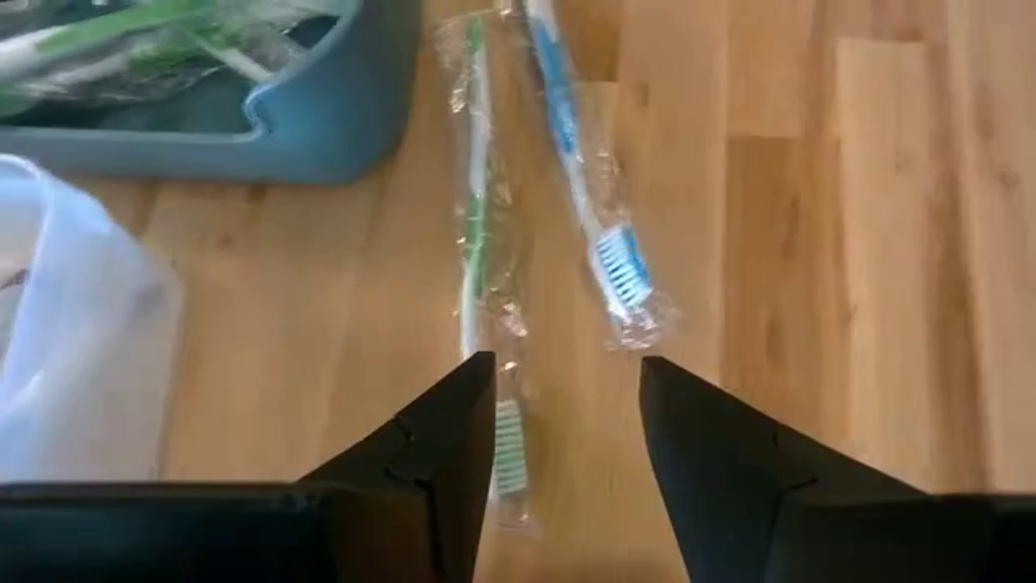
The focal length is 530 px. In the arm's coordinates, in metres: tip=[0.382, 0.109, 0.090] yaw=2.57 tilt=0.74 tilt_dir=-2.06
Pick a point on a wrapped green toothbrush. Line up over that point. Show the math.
Wrapped green toothbrush: at (481, 268)
Going straight down, the gripper lands at: (567, 434)
Offset right in the image ≈ -0.030 m
Offset up in the image ≈ 0.058 m
Image right, in the arm's axes = (cos(yaw), sin(yaw)) = (cos(2.57), sin(2.57)) = (-0.841, 0.541)
Image up, in the arm's axes = (-sin(yaw), cos(yaw)) = (-0.541, -0.841)
Move = offset right × image right + offset up × image up = -0.030 × (-0.841, 0.541) + 0.058 × (-0.541, -0.841) = (-0.006, -0.065) m
Target = tip + move = (0.382, 0.109) + (-0.006, -0.065) = (0.376, 0.044) m
Distance to move = √((-0.006)² + (-0.065)²) = 0.065 m
Lined up before moving (within 0.02 m)? 0.065 ≥ 0.02, so no
